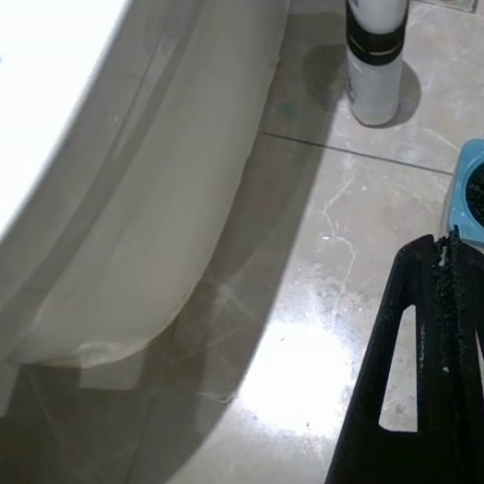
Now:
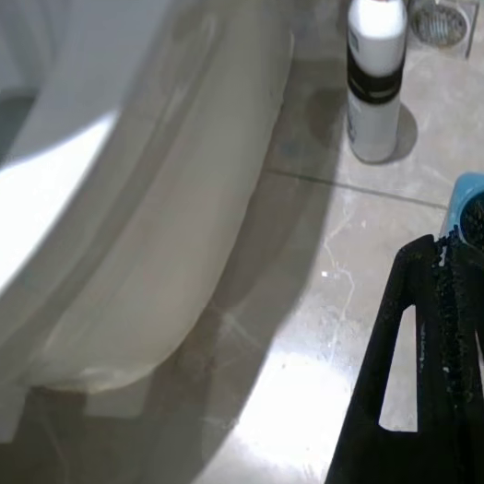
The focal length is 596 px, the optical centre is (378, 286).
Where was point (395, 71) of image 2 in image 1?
[398, 28]
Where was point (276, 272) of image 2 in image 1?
[273, 242]
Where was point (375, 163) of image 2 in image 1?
[376, 126]
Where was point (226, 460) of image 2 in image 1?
[224, 435]
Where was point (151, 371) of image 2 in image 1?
[146, 345]
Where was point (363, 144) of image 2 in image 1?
[364, 106]
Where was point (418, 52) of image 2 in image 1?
[421, 5]
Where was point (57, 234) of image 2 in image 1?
[28, 219]
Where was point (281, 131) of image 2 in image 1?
[277, 92]
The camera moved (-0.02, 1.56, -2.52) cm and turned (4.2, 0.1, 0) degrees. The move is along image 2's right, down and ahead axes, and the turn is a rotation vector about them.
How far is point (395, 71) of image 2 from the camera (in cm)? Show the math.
In image 1: (398, 28)
Lens distortion: small
With the camera's turn undone = (398, 28) rotated by (-4.2, -0.1, 0) degrees = (396, 78)
Disparity in y = 78 - 71 = 7 px, too small to triangulate
Estimated depth ≈ 60.2 cm
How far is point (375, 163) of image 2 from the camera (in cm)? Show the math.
In image 1: (376, 126)
Lens distortion: small
With the camera's turn undone = (376, 126) rotated by (-4.2, -0.1, 0) degrees = (375, 172)
Disparity in y = 172 - 163 = 9 px, too small to triangulate
Estimated depth ≈ 74.5 cm
